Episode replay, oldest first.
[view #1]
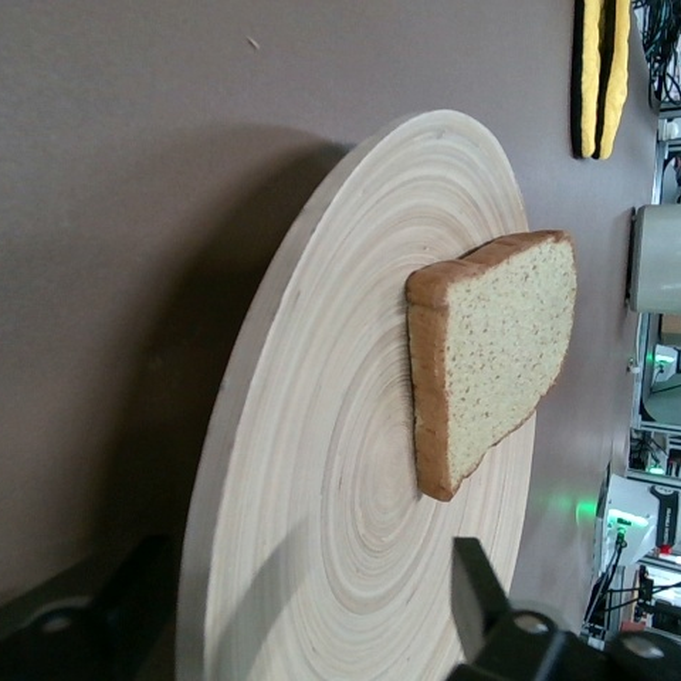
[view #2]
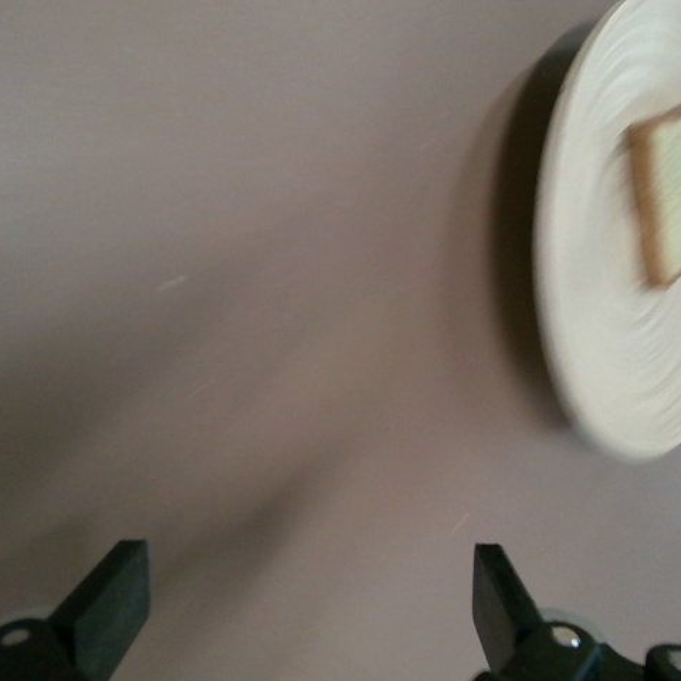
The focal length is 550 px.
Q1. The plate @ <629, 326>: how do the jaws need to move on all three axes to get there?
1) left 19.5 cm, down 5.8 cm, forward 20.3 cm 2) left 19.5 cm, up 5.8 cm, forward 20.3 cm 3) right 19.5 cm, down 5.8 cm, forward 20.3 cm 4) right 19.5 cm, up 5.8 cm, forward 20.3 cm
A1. 4)

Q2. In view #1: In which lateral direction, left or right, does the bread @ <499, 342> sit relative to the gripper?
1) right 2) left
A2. 1)

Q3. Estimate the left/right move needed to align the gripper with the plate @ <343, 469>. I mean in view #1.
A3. right 0.9 cm

